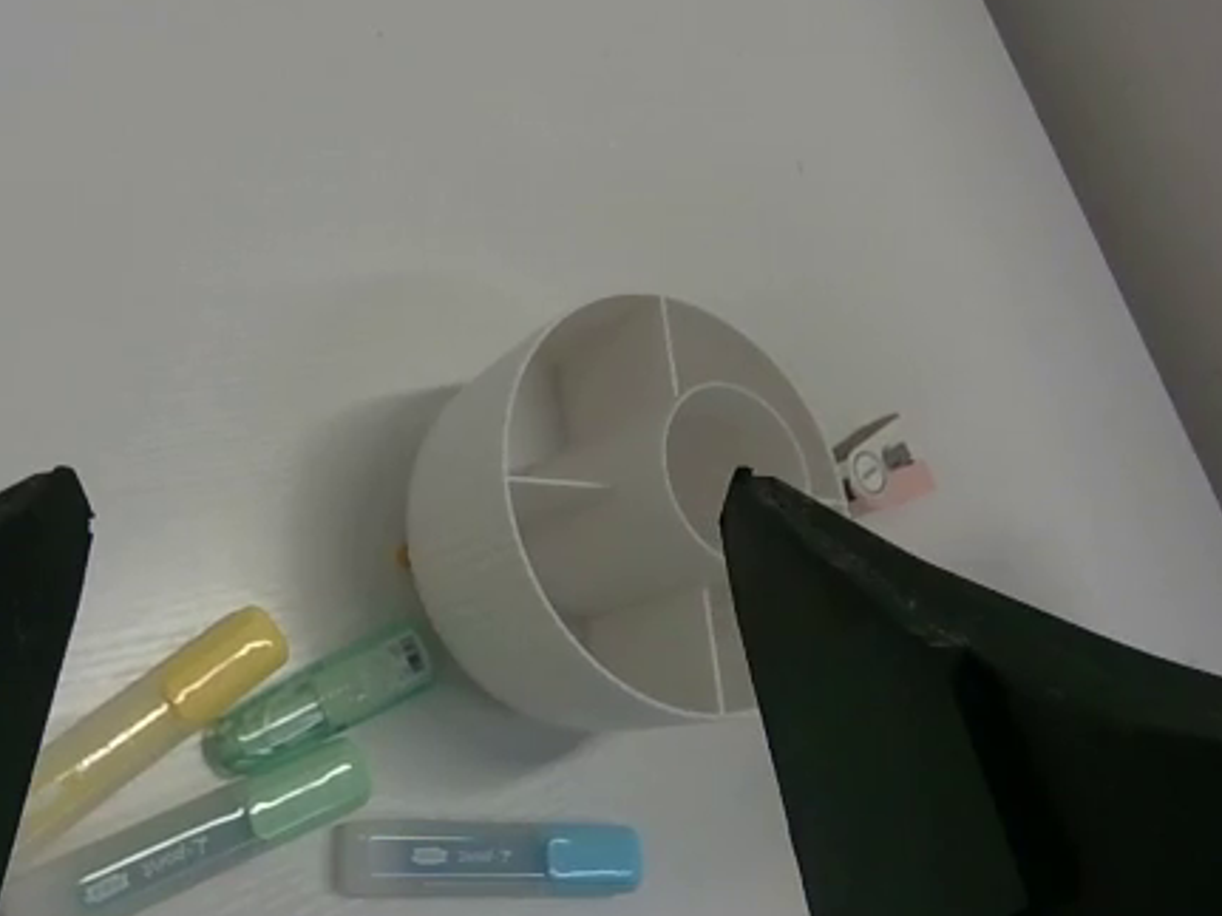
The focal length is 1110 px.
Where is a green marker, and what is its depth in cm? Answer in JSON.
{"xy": [347, 687], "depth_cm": 38.3}
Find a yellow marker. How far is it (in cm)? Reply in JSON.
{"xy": [185, 696], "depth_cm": 35.3}
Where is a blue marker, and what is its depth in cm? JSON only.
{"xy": [387, 857], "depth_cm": 37.4}
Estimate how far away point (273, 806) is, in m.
0.361
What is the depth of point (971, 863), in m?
0.082
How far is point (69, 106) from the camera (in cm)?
42.1
